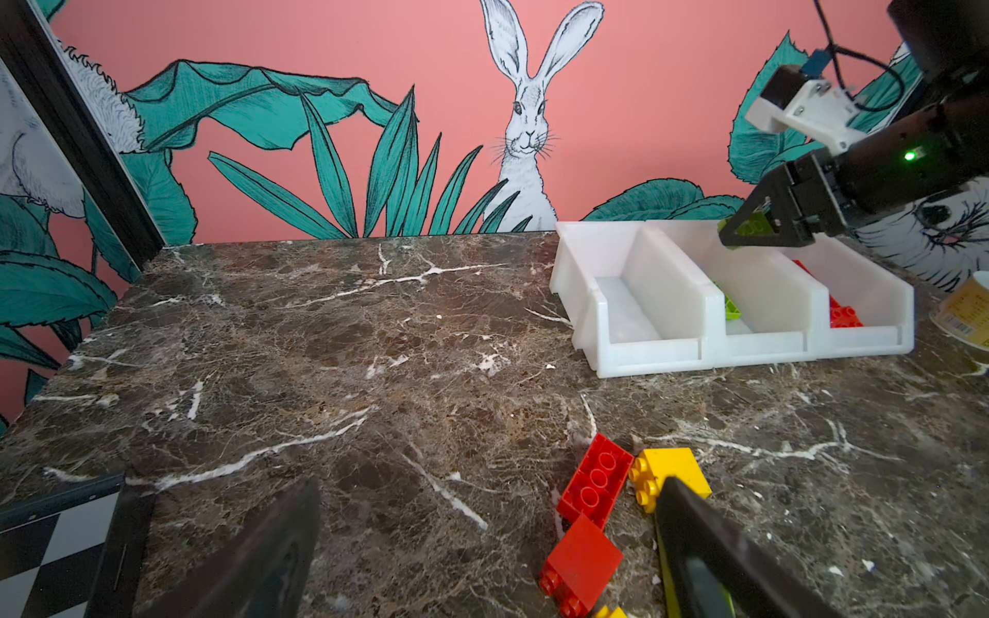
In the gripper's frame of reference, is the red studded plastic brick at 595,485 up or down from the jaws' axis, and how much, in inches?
down: 5.4 inches
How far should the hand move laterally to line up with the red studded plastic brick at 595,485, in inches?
right: 3.1 inches
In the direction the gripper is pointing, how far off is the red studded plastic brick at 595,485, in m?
about 0.105 metres
